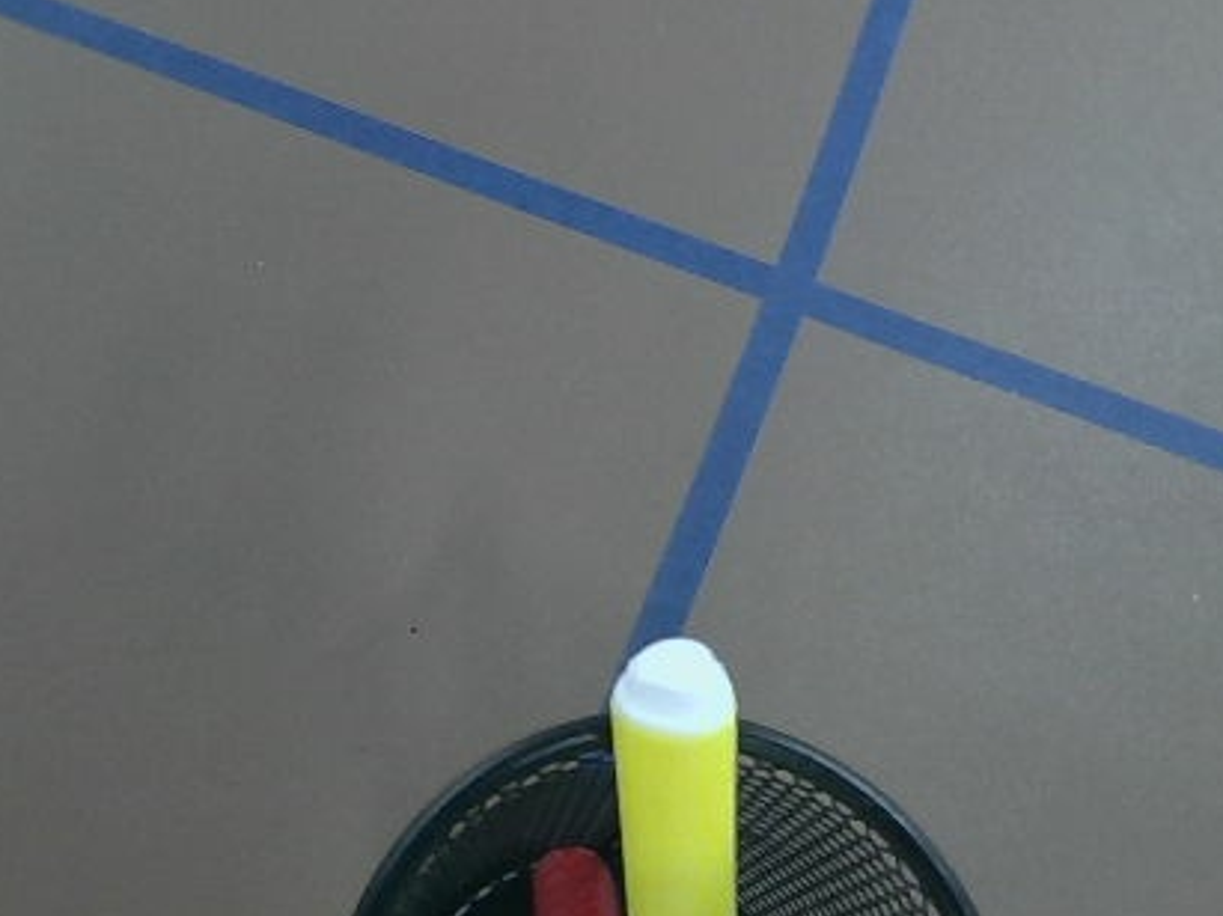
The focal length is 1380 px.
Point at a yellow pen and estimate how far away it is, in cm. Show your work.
Location: (673, 703)
Edge pixels: (626, 871), (733, 871)
Apparent size = 733 - 626 = 107 px
Physical size: about 1.4 cm
Distance = focal length * physical size / apparent size = 1380 * 1.4 / 107 = 18.1 cm
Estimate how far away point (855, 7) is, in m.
0.362
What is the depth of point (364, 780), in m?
0.282
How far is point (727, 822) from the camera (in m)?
0.183
